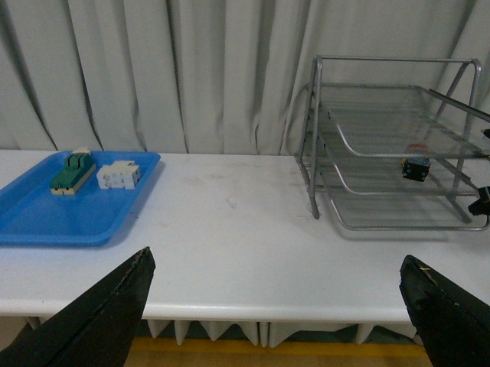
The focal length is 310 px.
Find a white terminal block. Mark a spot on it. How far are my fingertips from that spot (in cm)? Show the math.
Where the fingertips would meet: at (271, 252), depth: about 10.2 cm
White terminal block: at (119, 174), depth: about 61.6 cm
Forward = object depth - fingertip depth = 61.6 - 10.2 = 51.4 cm
Right of the fingertips: about -26.1 cm
Down from the fingertips: about -4.8 cm
Straight-line distance = sqrt(forward^2 + right^2 + down^2) = sqrt(51.4^2 + (-26.1)^2 + (-4.8)^2) = 57.8 cm
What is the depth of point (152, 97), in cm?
66.9
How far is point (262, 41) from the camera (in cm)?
62.5
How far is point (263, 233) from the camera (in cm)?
51.8
